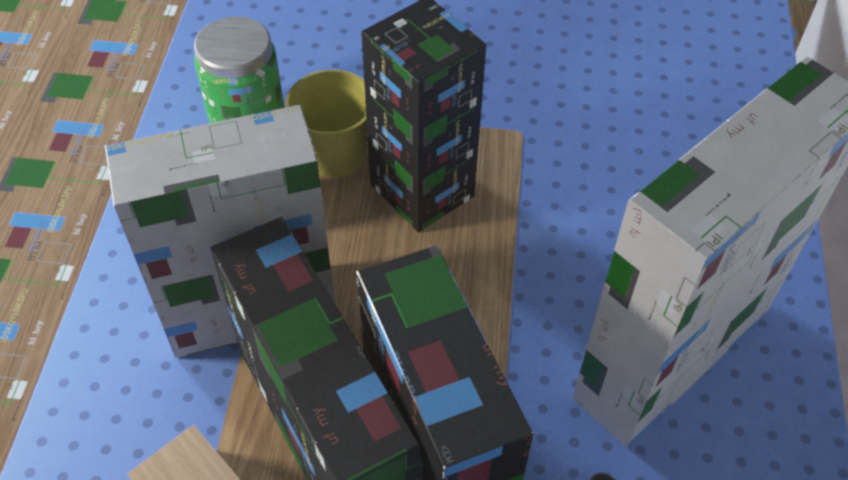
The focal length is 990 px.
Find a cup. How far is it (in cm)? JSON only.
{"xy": [330, 112], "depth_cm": 100.7}
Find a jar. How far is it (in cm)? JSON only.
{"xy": [237, 69], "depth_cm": 90.8}
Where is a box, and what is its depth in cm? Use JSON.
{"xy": [712, 247], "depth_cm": 60.7}
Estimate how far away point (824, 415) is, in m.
0.847
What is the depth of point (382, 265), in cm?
69.2
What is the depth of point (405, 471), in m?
0.671
